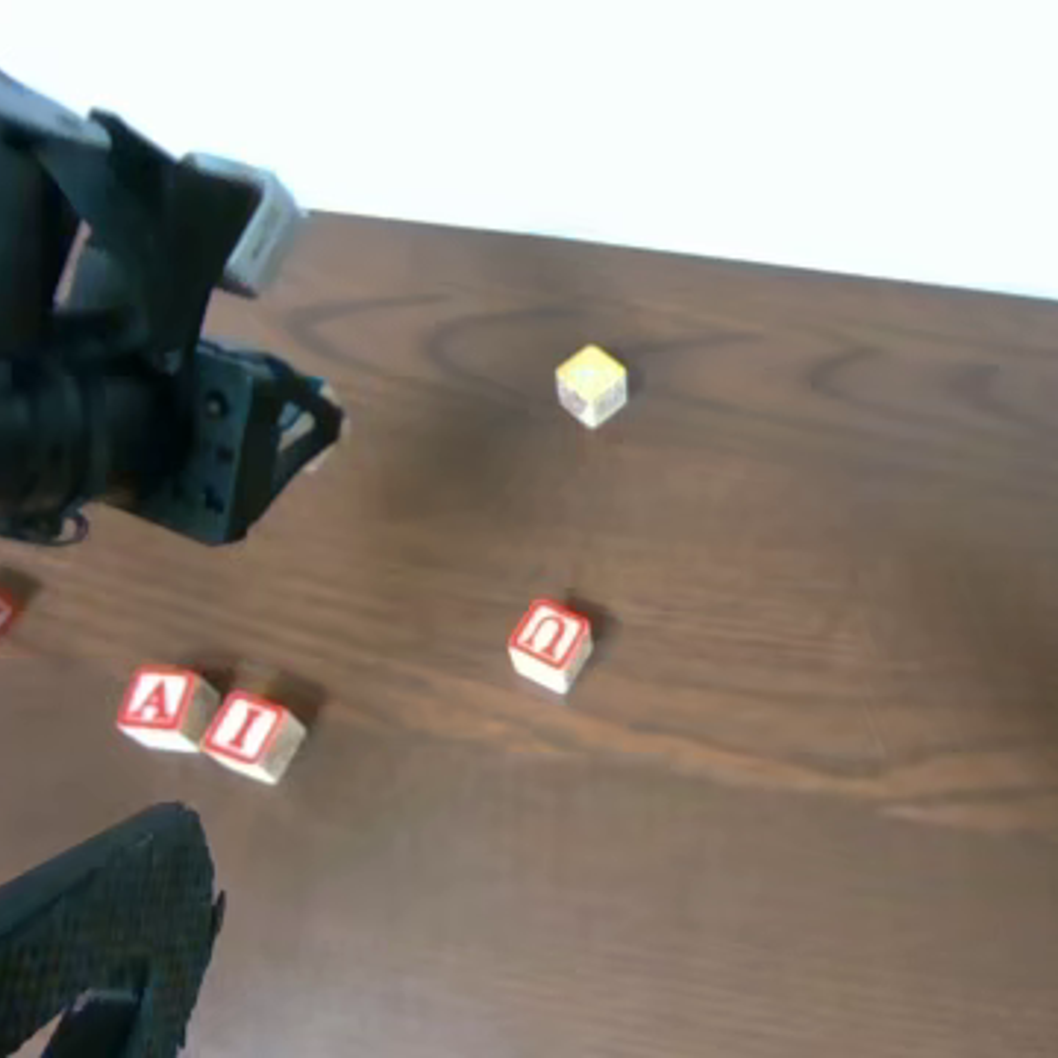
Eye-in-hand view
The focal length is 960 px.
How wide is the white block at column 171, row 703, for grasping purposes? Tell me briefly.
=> Best guess: 1.5 inches.
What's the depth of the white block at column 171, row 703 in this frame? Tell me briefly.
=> That's 17.6 inches.
